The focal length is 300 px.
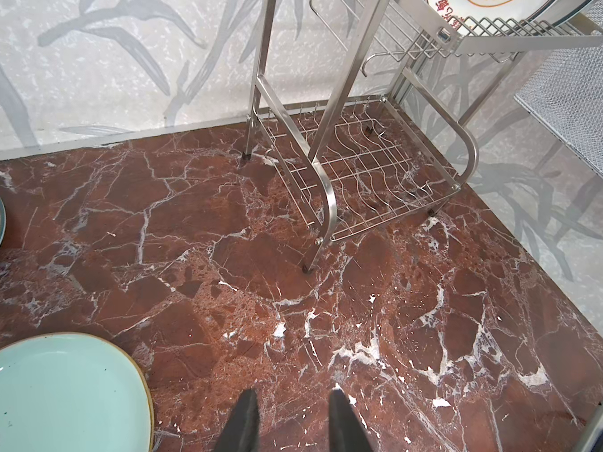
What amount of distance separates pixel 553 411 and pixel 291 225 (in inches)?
19.13

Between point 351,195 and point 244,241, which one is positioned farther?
point 351,195

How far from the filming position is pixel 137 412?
29.4cm

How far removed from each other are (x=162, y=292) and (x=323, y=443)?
0.261 metres

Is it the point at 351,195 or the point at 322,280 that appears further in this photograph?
the point at 351,195

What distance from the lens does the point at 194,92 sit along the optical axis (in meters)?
0.540

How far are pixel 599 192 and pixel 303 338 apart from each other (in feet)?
2.045

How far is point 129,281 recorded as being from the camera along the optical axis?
375 millimetres

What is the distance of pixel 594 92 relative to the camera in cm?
53.5

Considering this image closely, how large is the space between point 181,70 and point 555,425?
2.550 ft

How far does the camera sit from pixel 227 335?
0.375 metres

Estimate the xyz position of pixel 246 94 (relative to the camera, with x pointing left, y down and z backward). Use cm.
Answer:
(11.0, -24.3, -60.3)

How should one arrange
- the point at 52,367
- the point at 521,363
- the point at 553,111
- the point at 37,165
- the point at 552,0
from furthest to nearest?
the point at 553,111
the point at 521,363
the point at 37,165
the point at 552,0
the point at 52,367

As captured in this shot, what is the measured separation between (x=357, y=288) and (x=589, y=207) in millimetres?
505

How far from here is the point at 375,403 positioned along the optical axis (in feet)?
1.263

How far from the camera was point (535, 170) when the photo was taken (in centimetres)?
64.8

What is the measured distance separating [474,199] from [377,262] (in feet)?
1.094

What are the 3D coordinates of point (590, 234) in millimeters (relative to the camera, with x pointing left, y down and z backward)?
(-572, 16, -601)

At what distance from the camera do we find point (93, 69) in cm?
43.0

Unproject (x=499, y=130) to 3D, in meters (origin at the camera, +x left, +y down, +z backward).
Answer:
(-0.444, -0.198, -0.687)

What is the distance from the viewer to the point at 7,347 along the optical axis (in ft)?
0.942

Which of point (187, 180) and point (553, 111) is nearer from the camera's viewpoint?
point (187, 180)

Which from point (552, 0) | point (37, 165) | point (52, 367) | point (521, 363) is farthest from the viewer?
point (521, 363)
